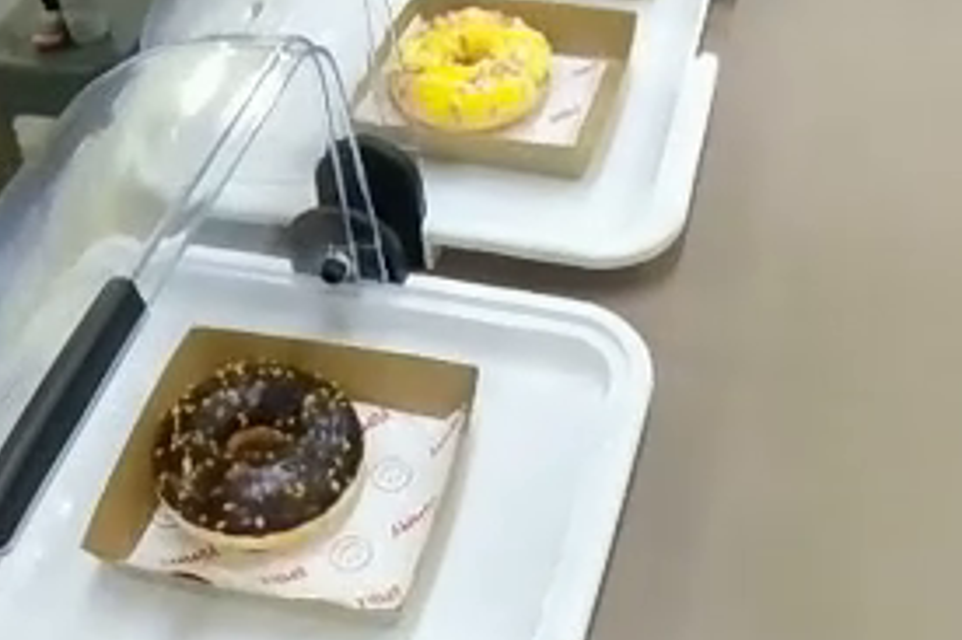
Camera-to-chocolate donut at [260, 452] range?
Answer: 54 centimeters.
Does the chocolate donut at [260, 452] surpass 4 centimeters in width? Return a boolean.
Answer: True
